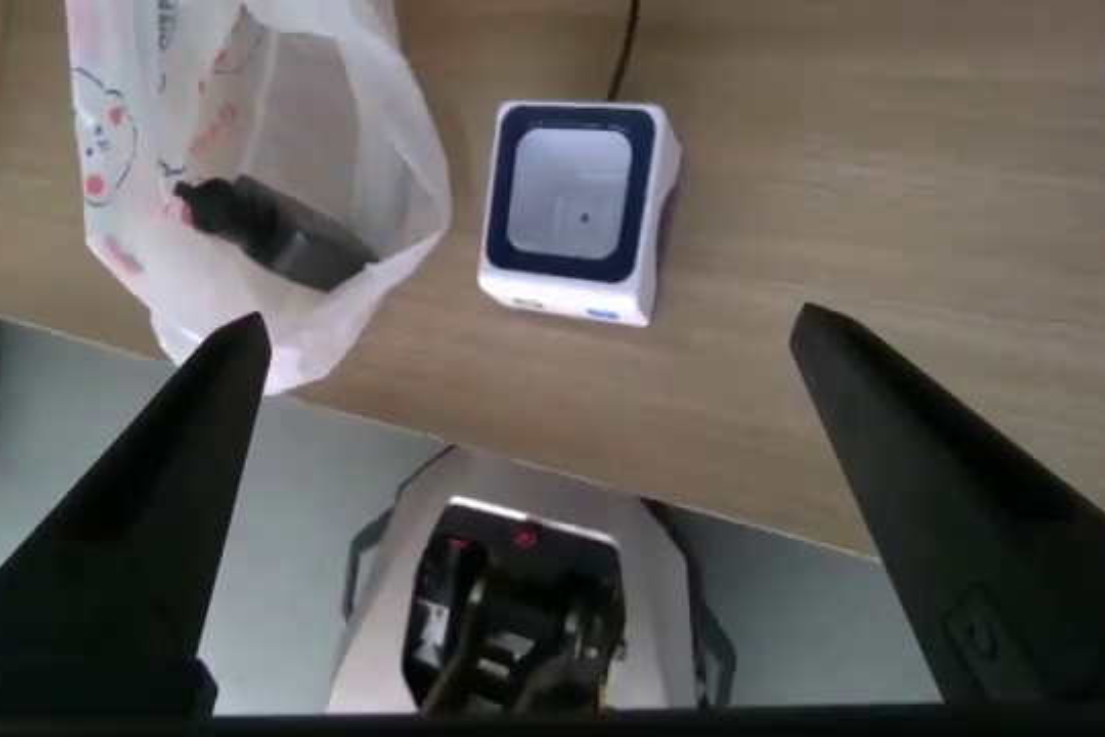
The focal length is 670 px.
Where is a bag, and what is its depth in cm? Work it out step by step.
Position in the image: (129, 123)
Opposite edges: (82, 197), (451, 197)
Size in the image = 451 − 82 = 369 px
Physical size ≈ 21.8 cm
Distance from the camera = focal length × physical size / size in the image = 670 × 21.8 / 369 = 39.6 cm
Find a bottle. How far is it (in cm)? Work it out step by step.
Position in the image: (277, 232)
Opposite edges: (186, 184), (354, 273)
Size in the image = √((354 − 186)² + (273 − 184)²) = 190 px
Physical size ≈ 11.2 cm
Distance from the camera = focal length × physical size / size in the image = 670 × 11.2 / 190 = 39.5 cm
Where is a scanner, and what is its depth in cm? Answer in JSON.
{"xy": [573, 211], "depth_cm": 35.6}
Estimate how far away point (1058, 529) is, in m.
0.071
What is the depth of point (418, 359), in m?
0.455
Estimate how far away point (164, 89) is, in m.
0.438
